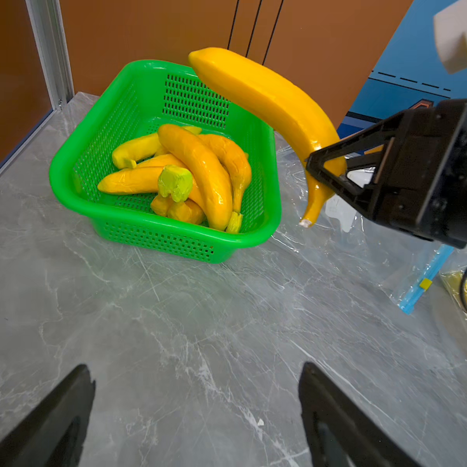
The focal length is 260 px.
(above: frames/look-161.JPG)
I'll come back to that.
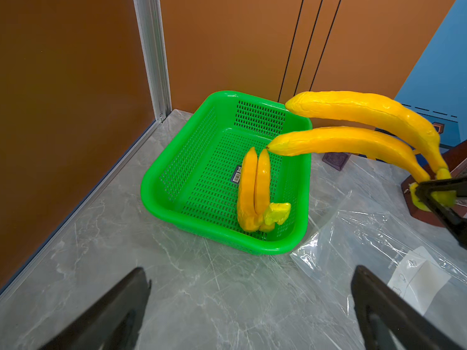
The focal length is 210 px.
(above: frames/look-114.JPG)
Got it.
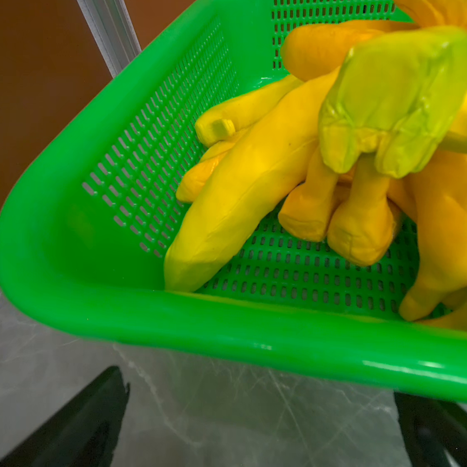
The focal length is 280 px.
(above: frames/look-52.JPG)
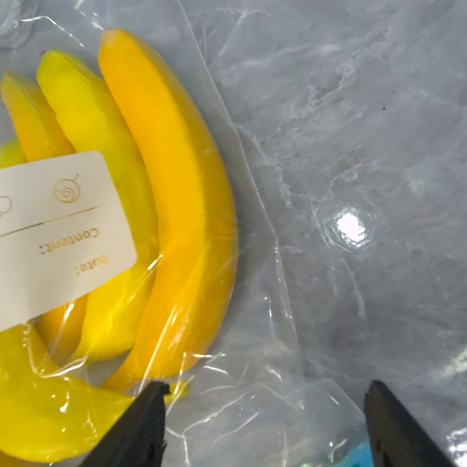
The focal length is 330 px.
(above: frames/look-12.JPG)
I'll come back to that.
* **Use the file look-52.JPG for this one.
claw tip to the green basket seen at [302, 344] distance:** 0.04 meters
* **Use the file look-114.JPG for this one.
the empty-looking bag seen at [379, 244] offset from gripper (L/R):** right: 0.26 meters
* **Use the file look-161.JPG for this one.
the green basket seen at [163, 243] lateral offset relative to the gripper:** left: 0.04 meters
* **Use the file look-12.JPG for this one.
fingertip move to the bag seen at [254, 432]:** left: 0.01 meters / down: 0.07 meters / forward: 0.03 meters
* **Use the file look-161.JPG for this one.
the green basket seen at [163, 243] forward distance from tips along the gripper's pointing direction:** 0.22 meters
